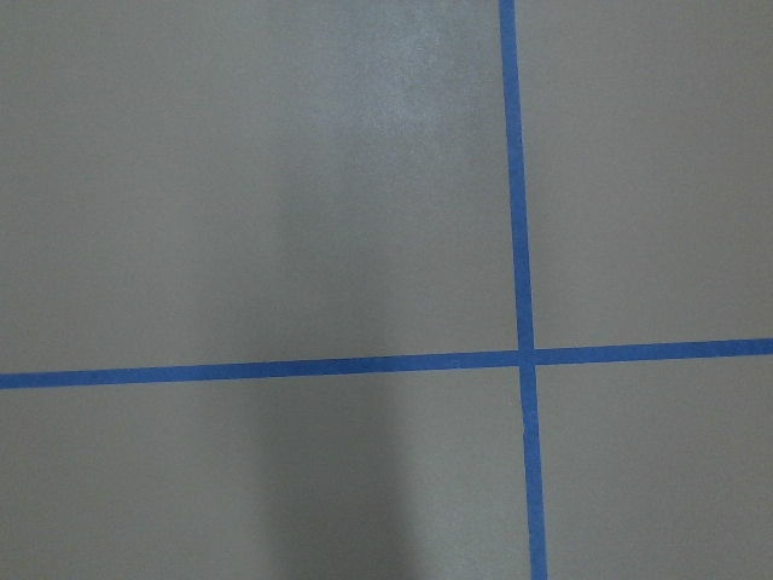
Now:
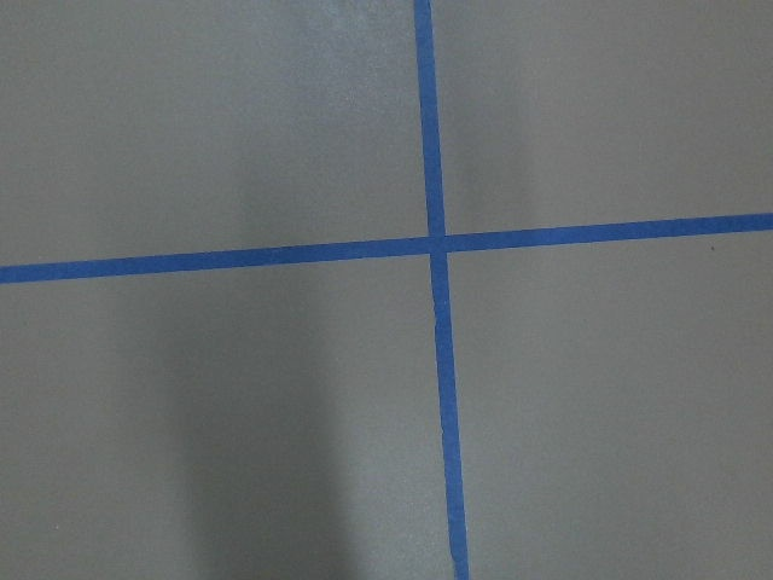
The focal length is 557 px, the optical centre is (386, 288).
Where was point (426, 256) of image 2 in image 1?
[515, 368]
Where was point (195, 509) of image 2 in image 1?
out of view
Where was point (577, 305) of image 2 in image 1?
[662, 419]
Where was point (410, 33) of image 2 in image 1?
[501, 164]
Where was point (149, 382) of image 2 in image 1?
[257, 478]
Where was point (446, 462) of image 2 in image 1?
[534, 567]
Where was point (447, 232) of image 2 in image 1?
[536, 347]
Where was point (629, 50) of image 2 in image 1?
[708, 179]
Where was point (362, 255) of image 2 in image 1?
[456, 366]
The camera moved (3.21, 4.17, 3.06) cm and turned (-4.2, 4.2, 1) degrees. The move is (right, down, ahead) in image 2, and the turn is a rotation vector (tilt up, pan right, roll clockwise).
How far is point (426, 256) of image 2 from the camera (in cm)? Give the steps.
Same point in image 1: (515, 368)
Lens distortion: small
Corrected for the turn = (515, 368) rotated by (4.2, -4.2, -1) degrees = (473, 324)
Shift in y = 324 - 256 = 68 px
Pixels from centre = 324 - 288 = 36 px
Depth = (focal length * move down - pixels from centre * move ahead) / shift = (557 * 4.17 - 36 * 3.06) / 68 = (2322.69 - 110.16) / 68 = 2212.53 / 68 = 32.5 cm
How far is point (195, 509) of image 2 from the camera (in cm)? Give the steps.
Same point in image 1: out of view, so can't triangulate
Depth ≈ 32.5 cm
